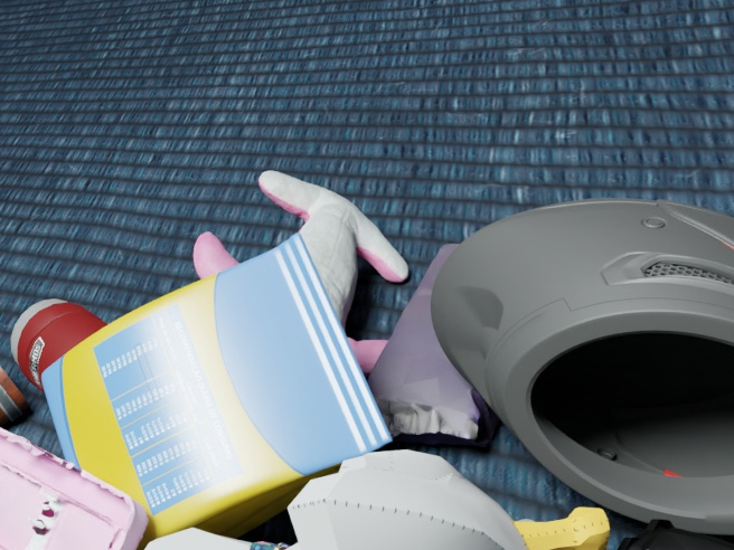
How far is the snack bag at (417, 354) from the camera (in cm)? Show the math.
Edge pixels: (439, 248), (488, 449)
Actual size: about 15.3 cm
Apparent size = sqrt((488 - 439)^2 + (449 - 248)^2) = 207 px
Focal length: about 1030 px
Distance from the camera = focal length * actual size / apparent size = 1030 * 15.3 / 207 = 76.1 cm
